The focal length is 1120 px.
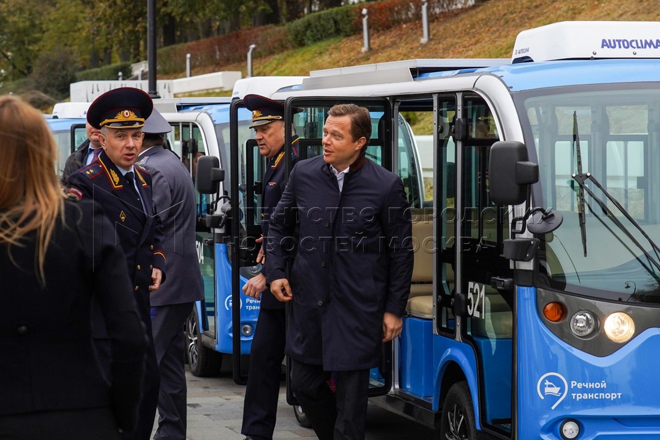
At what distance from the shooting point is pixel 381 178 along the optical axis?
5871 mm

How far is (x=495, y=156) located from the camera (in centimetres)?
511

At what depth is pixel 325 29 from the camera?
40.4m

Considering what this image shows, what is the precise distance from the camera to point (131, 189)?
18.4 feet

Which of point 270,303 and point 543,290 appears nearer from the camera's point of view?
point 543,290

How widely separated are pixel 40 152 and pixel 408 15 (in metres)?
35.4

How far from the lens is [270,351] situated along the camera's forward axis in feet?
21.7

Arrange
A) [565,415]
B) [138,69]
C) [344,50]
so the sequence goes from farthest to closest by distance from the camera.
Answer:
[138,69], [344,50], [565,415]

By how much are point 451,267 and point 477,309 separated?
0.38 meters

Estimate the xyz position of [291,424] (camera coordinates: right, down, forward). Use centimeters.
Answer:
(-27, 145, 795)

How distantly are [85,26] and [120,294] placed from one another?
183ft

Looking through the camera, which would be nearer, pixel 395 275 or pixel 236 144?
pixel 395 275

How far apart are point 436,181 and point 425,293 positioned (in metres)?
1.22

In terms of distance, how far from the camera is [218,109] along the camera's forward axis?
10034 millimetres

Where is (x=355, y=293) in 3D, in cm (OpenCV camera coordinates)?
(13, 38, 576)

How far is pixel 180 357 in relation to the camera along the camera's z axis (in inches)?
264

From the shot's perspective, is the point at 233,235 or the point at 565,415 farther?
the point at 233,235

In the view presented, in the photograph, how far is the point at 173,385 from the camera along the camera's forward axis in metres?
6.64

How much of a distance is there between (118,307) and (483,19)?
2939cm

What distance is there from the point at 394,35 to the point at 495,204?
3090cm

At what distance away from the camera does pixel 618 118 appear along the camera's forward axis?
5.54 meters

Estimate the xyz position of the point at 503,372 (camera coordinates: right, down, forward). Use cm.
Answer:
(87, 76, 557)

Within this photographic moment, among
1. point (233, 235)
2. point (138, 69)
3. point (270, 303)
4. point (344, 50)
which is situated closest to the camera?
point (270, 303)
